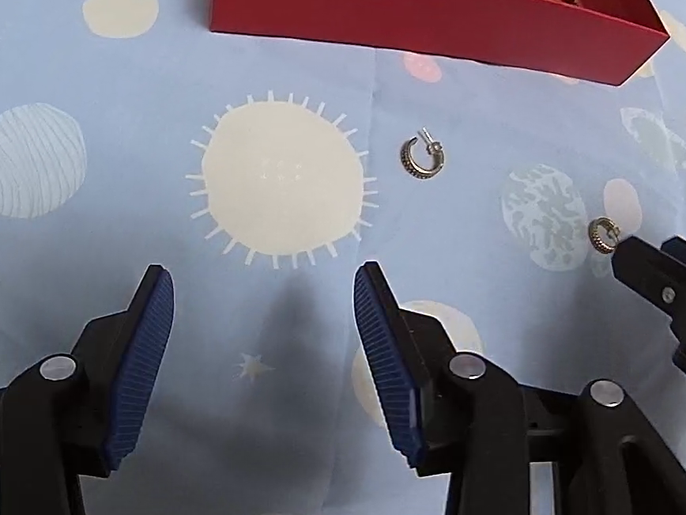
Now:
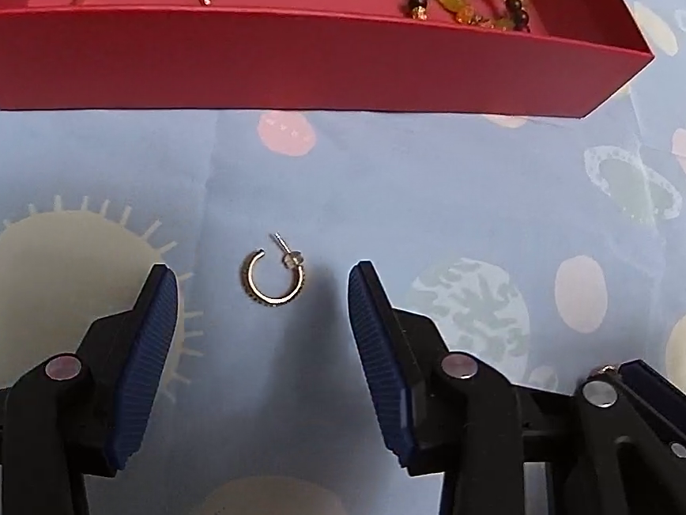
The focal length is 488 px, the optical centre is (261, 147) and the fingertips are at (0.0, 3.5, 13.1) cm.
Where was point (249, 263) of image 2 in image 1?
[407, 146]
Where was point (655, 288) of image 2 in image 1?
[678, 216]
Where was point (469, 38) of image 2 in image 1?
[541, 8]
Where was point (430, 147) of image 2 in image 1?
[514, 89]
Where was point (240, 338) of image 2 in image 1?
[403, 198]
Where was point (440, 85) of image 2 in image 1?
[522, 44]
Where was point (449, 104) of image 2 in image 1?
[526, 63]
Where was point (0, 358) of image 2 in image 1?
[222, 207]
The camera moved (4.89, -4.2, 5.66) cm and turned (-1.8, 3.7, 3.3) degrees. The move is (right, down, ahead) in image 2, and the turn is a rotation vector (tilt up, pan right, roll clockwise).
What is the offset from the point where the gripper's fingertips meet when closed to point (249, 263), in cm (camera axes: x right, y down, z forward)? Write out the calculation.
In image 1: (407, 146)
Lens distortion: small
Corrected for the turn = (407, 146) rotated by (1.8, -3.7, -3.3) degrees = (373, 123)
Disparity in y = 123 - 263 = -140 px
Pixels from centre = 123 - 147 = -24 px
Depth = (focal length * move down - pixels from centre * move ahead) / disparity = (488 * (-4.2) - (-24) * 5.66) / (-140) = (-2049.6 - (-135.84)) / (-140) = -1913.76 / (-140) = 13.7 cm
Right of the camera = (x - centre x) * depth / focal length = (249 - 261) * 13.7 / 488 = -0.3 cm
Down from the camera = (y - centre y) * depth / focal length = (263 - 147) * 13.7 / 488 = 3.3 cm
Offset = (right, down, depth) - fingertips = (-0.3, 3.3, 13.7) - (0.0, 3.5, 13.1) = (-0.3, -0.2, 0.6) cm
Between the fingers? maybe
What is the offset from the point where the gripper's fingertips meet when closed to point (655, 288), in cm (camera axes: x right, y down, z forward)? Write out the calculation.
In image 1: (678, 216)
Lens distortion: too large to triangulate
Depth by eye: about 15.4 cm
Right of the camera: about 17.2 cm
Down from the camera: about 6.1 cm
Offset = (right, down, depth) - fingertips = (17.2, 6.1, 15.4) - (0.0, 3.5, 13.1) = (17.2, 2.6, 2.3) cm
Between the fingers? no
